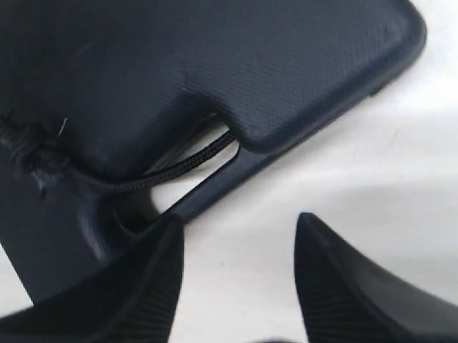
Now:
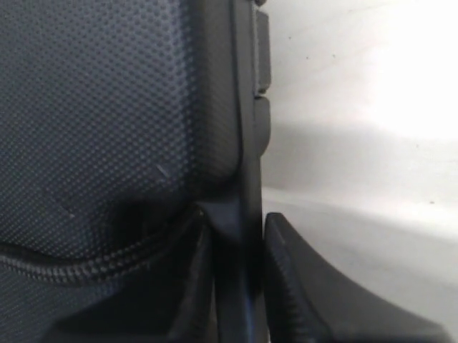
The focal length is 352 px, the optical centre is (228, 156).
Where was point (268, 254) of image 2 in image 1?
on the gripper
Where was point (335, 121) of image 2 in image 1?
out of view
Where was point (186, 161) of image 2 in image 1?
out of view
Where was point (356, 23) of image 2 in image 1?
out of view
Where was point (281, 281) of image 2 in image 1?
on the gripper
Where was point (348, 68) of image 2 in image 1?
out of view
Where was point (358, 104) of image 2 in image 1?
out of view
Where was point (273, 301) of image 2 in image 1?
on the gripper
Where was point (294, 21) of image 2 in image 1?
out of view
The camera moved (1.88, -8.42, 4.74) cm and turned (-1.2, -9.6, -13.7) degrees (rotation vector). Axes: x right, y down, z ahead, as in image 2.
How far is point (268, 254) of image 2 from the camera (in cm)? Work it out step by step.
In image 1: it moves with the camera, so can't triangulate
Depth ≈ 10.4 cm
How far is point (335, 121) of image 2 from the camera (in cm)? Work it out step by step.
In image 1: out of view, so can't triangulate
Depth ≈ 15.0 cm
